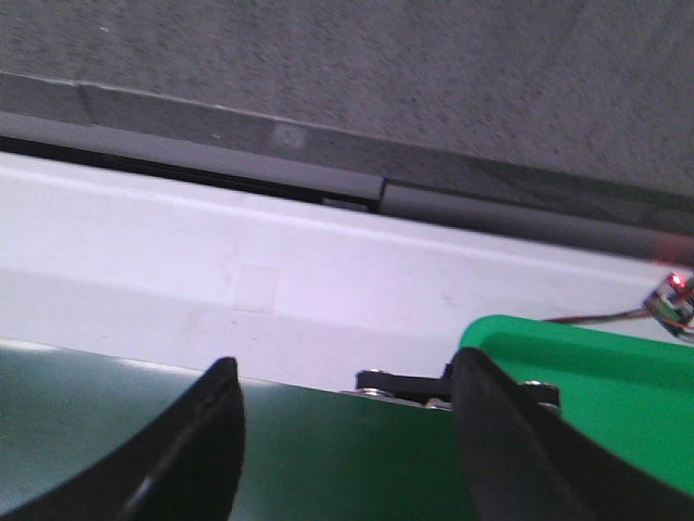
the spot at pixel (x=644, y=55) z-depth (millimetres): 472
far object the spot at pixel (x=75, y=190) vs the spot at pixel (x=235, y=483): spot at pixel (x=75, y=190)
measured depth of the spot at pixel (x=504, y=274) (millimetres): 442
the spot at pixel (x=526, y=65) vs the spot at pixel (x=613, y=183) farther: spot at pixel (x=526, y=65)
the spot at pixel (x=541, y=124) depth (from camera) (millimetres): 410
